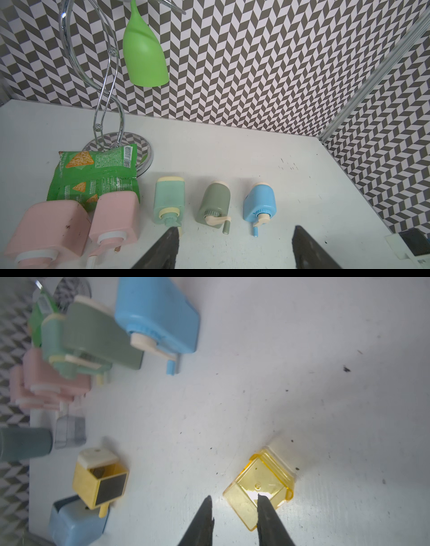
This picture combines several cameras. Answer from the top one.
left or right of the gripper, the chips bag at column 93, row 168?
left
Estimate how far from the lens the chips bag at column 93, row 168 is. Report lengths in centimetres.
28.8 centimetres
